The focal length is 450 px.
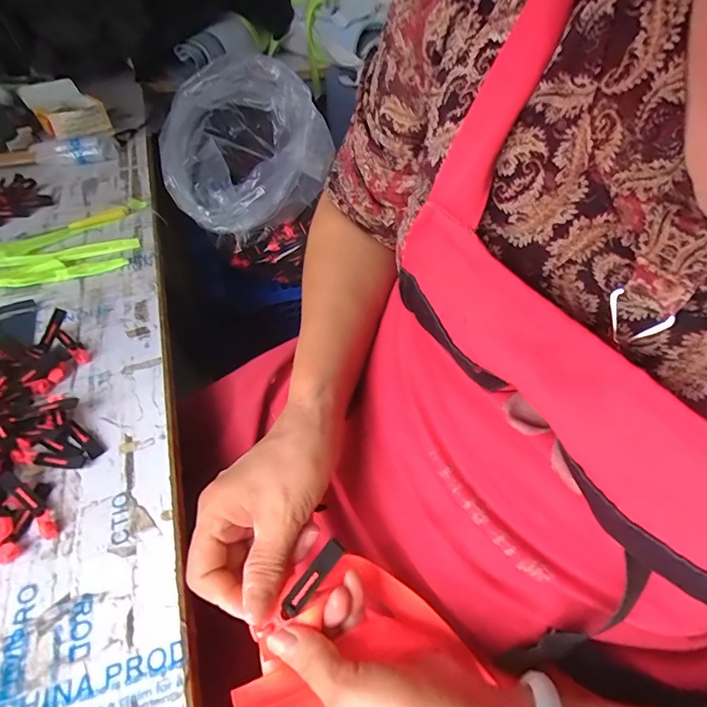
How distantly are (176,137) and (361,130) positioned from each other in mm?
498

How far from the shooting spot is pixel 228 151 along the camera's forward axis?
0.711 meters

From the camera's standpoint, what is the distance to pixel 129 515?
352 millimetres

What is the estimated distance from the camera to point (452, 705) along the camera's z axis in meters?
0.214

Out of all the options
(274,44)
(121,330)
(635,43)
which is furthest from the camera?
(274,44)

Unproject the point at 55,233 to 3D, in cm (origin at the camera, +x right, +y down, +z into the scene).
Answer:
(-39.5, -15.9, 59.3)

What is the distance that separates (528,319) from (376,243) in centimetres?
22.4

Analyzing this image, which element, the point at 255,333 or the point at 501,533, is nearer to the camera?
the point at 501,533

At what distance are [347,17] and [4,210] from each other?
82.5 centimetres

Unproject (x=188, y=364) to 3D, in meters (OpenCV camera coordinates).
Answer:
(-0.312, 0.020, 0.846)

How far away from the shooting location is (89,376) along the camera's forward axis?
0.444 metres

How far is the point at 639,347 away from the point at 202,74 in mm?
718

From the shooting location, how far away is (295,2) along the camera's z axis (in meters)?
1.081

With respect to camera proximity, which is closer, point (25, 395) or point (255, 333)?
point (25, 395)

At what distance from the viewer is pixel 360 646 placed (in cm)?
26.2

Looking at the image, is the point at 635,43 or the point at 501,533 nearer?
the point at 635,43

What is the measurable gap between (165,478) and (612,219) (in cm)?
35.9

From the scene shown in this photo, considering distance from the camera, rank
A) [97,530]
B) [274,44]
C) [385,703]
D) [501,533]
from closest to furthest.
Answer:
[385,703]
[501,533]
[97,530]
[274,44]

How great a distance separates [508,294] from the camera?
0.628ft

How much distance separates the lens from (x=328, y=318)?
349mm

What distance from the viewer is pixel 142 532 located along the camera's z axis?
343 millimetres

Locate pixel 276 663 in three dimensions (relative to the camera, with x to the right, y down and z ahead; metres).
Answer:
(-0.044, 0.175, 0.253)

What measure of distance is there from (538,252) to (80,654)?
1.204 feet
